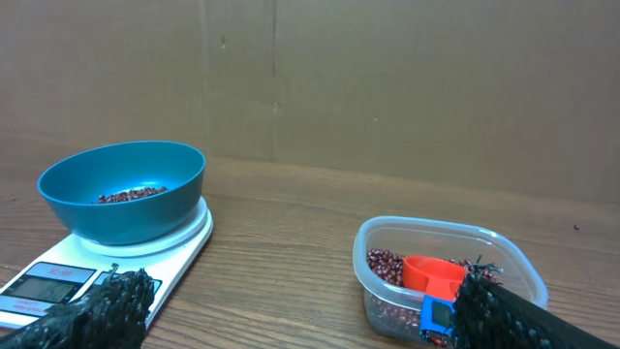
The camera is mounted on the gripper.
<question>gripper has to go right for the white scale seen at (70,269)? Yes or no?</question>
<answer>No</answer>
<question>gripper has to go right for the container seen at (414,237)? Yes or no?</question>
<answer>Yes</answer>
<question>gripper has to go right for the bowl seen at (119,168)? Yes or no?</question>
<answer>No</answer>
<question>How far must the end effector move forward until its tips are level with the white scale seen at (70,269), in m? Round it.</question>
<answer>0.18 m more.</answer>
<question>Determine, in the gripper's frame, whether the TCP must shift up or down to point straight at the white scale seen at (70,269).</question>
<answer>It's down in the gripper's frame.</answer>
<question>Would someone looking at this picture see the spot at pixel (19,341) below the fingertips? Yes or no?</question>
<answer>Yes.</answer>
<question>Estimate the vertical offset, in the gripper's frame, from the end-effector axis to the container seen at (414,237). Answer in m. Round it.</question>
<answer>The gripper should go 0.13 m down.</answer>
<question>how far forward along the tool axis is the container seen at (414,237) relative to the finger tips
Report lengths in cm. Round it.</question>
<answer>Approx. 21 cm.</answer>
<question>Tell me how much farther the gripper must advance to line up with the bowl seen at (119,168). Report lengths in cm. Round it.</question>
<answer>Close to 31 cm.</answer>
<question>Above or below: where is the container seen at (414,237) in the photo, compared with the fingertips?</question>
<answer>The container seen at (414,237) appears above the fingertips in the photo.</answer>
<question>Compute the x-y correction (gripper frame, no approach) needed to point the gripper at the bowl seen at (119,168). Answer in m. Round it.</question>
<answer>You'd move 0.25 m left and 0.10 m down.</answer>
